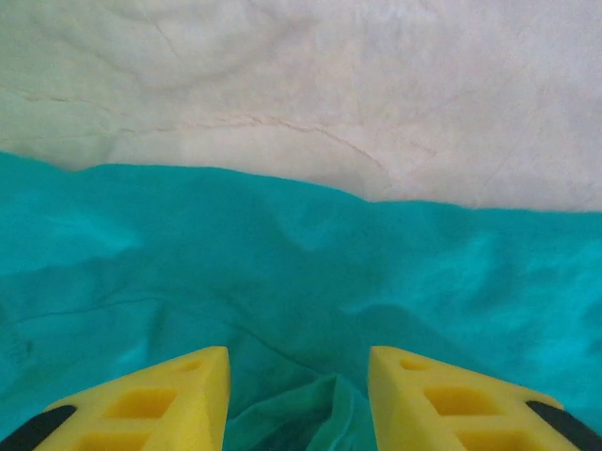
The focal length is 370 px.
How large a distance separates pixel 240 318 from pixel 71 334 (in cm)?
5.8

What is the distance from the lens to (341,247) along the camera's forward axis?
0.114m

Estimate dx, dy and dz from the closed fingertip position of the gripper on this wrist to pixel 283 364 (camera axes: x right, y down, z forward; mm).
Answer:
(-5, 9, 26)

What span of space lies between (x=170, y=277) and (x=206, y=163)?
42 millimetres

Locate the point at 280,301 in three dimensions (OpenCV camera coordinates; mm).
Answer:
(-5, 23, 117)

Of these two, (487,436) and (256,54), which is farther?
(256,54)

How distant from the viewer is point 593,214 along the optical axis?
0.116 m

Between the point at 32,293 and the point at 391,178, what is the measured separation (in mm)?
126

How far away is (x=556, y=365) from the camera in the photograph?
115 mm

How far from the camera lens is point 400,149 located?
126mm

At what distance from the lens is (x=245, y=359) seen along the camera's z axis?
4.71 inches

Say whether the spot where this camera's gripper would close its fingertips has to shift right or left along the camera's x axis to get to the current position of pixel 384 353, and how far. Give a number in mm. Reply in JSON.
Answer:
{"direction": "right", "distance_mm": 19}

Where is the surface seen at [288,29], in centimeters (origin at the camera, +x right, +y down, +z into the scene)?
(-0.2, -6.7, 12.5)

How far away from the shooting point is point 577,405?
0.117 m

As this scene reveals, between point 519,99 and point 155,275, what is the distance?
0.134 m

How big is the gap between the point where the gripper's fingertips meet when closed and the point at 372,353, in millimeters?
19

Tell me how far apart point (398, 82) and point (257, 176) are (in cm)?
5.7

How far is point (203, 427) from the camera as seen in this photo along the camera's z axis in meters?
0.071

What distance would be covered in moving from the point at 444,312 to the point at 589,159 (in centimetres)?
7.2

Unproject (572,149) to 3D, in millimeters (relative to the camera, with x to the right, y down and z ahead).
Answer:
(92, -26, 122)

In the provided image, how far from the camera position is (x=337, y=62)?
0.125m

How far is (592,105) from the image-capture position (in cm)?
12.1

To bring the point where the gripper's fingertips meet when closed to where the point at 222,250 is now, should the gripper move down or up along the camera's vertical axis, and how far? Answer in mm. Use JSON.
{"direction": "up", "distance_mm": 28}

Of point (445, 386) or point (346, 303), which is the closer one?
point (445, 386)
